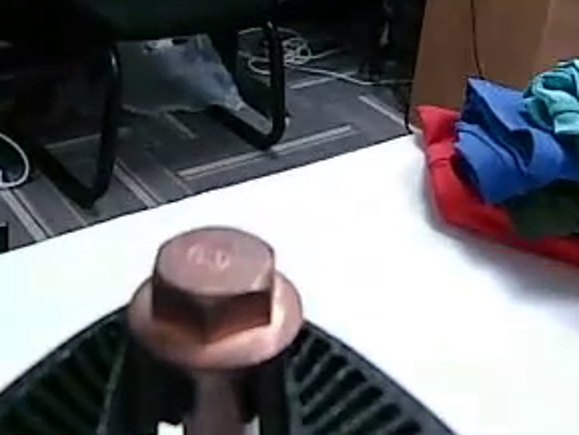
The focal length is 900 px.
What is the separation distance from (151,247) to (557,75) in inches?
10.12

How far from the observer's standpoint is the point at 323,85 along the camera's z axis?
8.612 ft

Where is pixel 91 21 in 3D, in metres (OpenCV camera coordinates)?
(-0.395, -0.391, 1.770)

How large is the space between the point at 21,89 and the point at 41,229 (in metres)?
0.661

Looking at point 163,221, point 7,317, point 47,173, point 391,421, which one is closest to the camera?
point 391,421

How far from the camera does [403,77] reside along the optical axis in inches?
107.57

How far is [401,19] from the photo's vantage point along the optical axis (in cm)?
284.5

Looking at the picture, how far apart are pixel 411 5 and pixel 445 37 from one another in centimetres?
51.9

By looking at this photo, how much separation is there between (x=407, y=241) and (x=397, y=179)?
6.8cm

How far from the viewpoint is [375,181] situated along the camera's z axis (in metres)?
0.565

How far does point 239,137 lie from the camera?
2261 millimetres

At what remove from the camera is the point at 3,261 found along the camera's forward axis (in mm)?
465

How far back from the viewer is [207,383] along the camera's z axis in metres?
0.118

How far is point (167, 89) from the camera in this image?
96.08 inches

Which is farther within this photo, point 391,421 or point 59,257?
point 59,257

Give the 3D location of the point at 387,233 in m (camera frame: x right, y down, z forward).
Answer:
(0.056, 0.009, 0.518)

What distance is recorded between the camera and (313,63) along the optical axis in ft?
9.067

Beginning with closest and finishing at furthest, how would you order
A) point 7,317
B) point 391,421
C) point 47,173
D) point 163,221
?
point 391,421 < point 7,317 < point 163,221 < point 47,173

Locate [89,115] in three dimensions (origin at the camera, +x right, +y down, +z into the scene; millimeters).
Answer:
(-510, -260, 2271)

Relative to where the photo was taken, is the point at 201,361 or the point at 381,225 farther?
the point at 381,225

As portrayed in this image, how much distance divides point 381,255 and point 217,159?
5.528ft

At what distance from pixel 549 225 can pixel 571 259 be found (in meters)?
0.024

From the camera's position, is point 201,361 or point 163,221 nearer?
point 201,361
